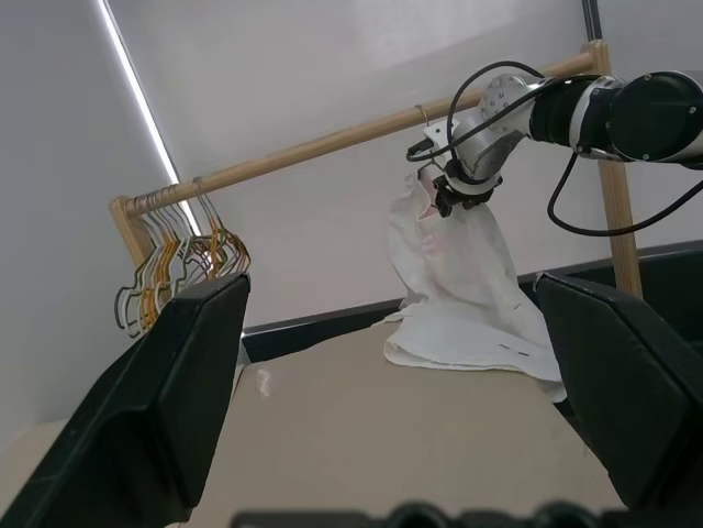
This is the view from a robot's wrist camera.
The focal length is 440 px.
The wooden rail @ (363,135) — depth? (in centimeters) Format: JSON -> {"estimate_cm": 67.6}
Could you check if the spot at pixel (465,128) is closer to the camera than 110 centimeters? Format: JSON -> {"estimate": true}
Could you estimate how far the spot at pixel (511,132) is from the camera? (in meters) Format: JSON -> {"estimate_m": 0.431}
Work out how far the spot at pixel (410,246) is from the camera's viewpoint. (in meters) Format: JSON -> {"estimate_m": 0.721}
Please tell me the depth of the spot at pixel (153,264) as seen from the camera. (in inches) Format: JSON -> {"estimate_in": 27.8}
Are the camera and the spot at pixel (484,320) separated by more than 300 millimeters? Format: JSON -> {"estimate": true}
